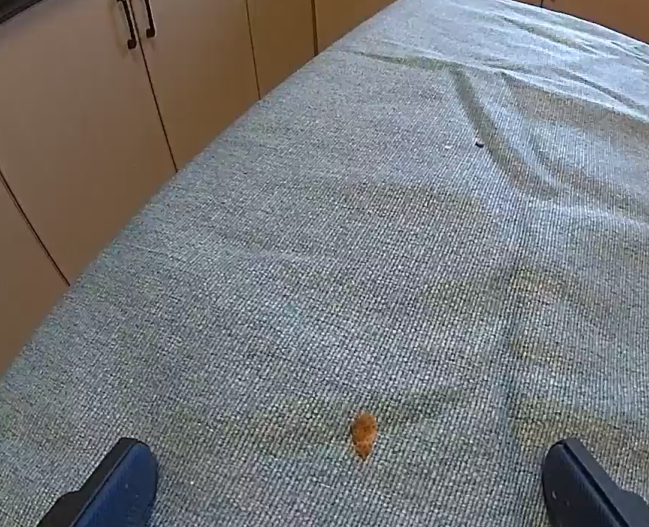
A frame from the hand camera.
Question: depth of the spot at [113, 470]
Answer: The distance between the lens and the spot at [113, 470] is 9 centimeters.

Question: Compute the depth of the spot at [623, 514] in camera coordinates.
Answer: Seen from the camera, the spot at [623, 514] lies at a depth of 6 centimeters.

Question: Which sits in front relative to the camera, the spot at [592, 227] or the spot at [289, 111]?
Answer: In the depth comparison of the spot at [592, 227] and the spot at [289, 111], the closer one is the spot at [592, 227].

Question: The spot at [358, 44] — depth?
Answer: Looking through the camera, the spot at [358, 44] is about 28 centimeters away.

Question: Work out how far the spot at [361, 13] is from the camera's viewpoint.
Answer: The spot at [361, 13] is at a depth of 135 centimeters.

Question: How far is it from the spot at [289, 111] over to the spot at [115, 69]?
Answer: The straight-line distance between the spot at [289, 111] and the spot at [115, 69] is 76 centimeters.

